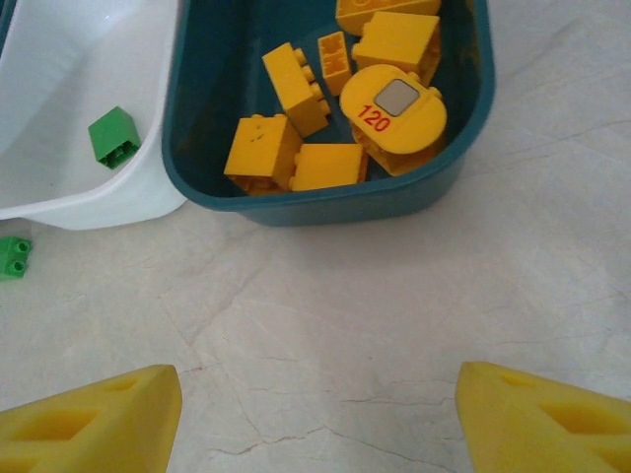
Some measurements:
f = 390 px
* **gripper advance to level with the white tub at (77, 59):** 31.6cm
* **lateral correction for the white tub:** left
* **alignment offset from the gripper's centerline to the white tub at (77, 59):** left: 21.5cm, up: 6.4cm
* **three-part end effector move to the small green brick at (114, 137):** left: 15.2cm, up: 1.2cm, forward: 22.8cm
